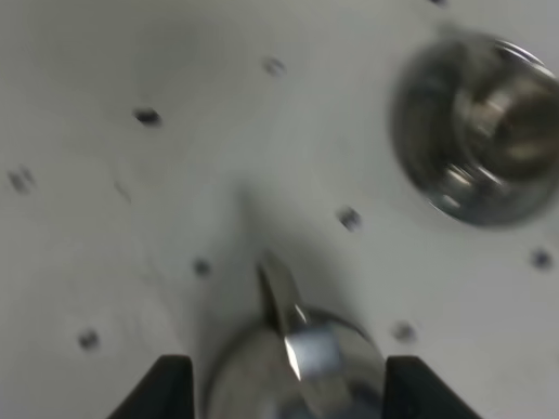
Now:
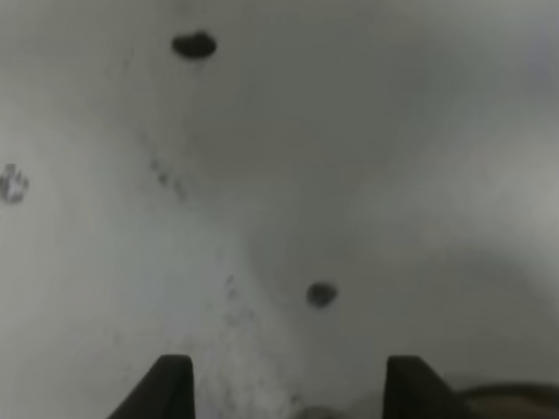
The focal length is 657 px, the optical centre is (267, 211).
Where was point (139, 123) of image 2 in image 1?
[130, 175]
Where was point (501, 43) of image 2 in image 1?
[323, 166]
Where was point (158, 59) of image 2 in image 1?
[149, 142]
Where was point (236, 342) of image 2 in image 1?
[164, 308]
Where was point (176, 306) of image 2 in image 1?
[131, 282]
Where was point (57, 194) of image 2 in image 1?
[72, 207]
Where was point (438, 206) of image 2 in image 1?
[286, 242]
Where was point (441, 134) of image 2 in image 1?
[291, 205]
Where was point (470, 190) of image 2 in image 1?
[303, 236]
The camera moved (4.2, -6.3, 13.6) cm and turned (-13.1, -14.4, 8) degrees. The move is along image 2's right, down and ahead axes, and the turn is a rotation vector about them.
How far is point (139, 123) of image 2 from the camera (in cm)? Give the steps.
In image 1: (130, 175)
Lens distortion: small
With the camera's turn undone = (130, 175) rotated by (13.1, 14.4, -8) degrees = (281, 30)
Disparity in x = 281 - 139 = 142 px
Pixels from centre = 281 - 267 = 14 px
Depth = (focal length * move right - pixels from centre * move ahead) / disparity = (657 * 4.2 - 14 * 13.6) / 142 = (2759.4 - 190.4) / 142 = 2569 / 142 = 18.1 cm
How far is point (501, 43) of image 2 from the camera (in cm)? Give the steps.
In image 1: (323, 166)
Lens distortion: small
With the camera's turn undone = (323, 166) rotated by (13.1, 14.4, -8) degrees = (485, -18)
Disparity in y = -18 - 43 = -61 px
Pixels from centre = -18 - 211 = -229 px
Depth = (focal length * move down - pixels from centre * move ahead) / disparity = (657 * (-6.3) - (-229) * 13.6) / (-61) = (-4139.1 - (-3114.4)) / (-61) = -1024.7 / (-61) = 16.8 cm
